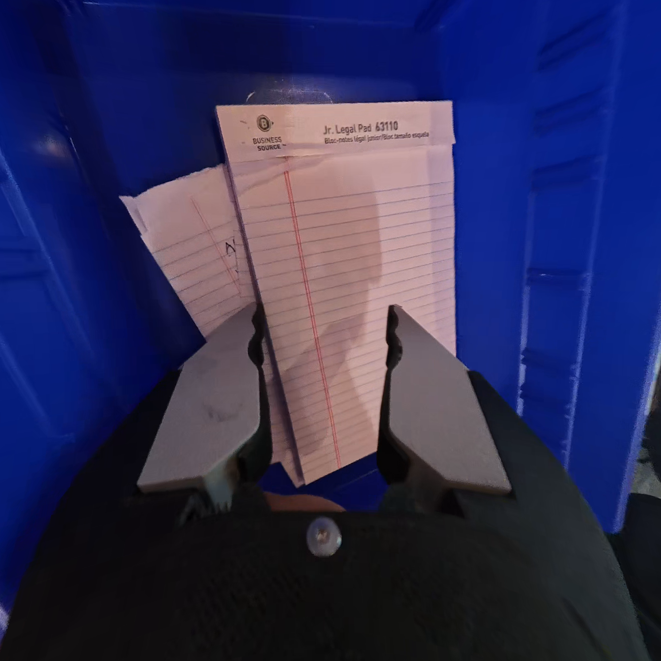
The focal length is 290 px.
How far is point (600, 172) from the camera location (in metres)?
0.122

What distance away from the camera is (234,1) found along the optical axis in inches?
4.60

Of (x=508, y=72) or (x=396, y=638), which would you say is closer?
(x=396, y=638)

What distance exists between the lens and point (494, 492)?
0.200 ft

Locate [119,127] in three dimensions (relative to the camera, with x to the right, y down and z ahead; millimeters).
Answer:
(-83, -79, 114)

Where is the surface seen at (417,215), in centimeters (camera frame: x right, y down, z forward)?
(5.0, -6.7, 17.2)

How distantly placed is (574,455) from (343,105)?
0.219m

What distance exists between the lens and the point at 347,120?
143 mm

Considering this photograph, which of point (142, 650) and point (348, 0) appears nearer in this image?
point (142, 650)

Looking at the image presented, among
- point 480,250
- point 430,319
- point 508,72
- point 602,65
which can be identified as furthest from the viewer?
point 430,319

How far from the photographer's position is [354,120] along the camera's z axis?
0.144 metres

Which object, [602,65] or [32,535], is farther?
[602,65]

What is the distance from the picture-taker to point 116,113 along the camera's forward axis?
113 millimetres

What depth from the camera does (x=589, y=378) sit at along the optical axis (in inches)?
5.82

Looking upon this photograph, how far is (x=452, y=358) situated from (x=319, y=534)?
0.068 m

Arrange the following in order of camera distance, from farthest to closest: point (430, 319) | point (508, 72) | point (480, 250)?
point (430, 319), point (480, 250), point (508, 72)

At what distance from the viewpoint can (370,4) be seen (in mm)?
134

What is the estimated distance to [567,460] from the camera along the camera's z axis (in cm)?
16.8

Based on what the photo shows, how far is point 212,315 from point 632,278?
0.184 m

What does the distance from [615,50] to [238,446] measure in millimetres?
180

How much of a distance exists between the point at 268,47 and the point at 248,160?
4.9 centimetres

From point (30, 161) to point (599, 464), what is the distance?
26.6 centimetres

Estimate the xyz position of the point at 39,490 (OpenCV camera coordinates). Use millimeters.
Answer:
(-63, 35, 62)
